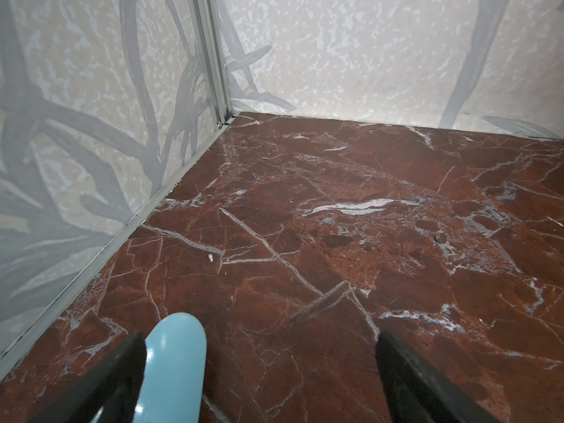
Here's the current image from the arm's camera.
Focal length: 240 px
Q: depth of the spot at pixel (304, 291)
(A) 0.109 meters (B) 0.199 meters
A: B
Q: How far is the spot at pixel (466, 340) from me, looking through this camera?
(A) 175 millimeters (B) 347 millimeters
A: A
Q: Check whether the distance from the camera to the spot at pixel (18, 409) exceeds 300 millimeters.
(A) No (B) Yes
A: A
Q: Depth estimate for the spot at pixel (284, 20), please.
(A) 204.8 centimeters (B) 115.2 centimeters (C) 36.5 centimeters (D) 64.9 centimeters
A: C
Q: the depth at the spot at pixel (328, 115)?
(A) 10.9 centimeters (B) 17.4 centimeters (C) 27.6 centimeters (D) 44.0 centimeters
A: D
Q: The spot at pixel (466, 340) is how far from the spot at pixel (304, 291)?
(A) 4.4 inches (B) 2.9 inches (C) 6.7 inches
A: A
